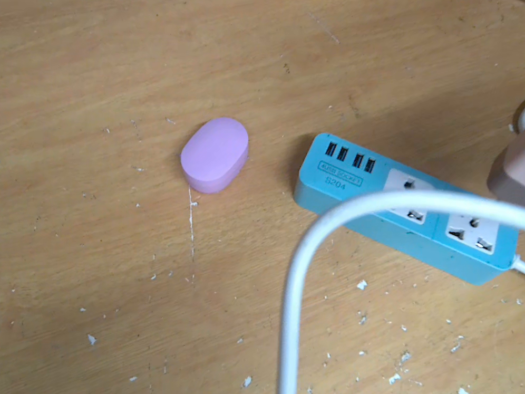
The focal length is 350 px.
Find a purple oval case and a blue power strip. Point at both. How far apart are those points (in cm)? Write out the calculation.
Purple oval case: pixel (213, 157), depth ≈ 26.7 cm
Blue power strip: pixel (466, 245), depth ≈ 24.2 cm
Offset across the image ≈ 18.6 cm
Depth offset = 26.7 - 24.2 = 2.5 cm
Distance = √(offset across the image² + depth offset²) = √(18.6² + 2.5²) = 18.8 cm
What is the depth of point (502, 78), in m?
0.347
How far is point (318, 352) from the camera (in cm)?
24.0
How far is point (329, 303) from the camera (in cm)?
25.3
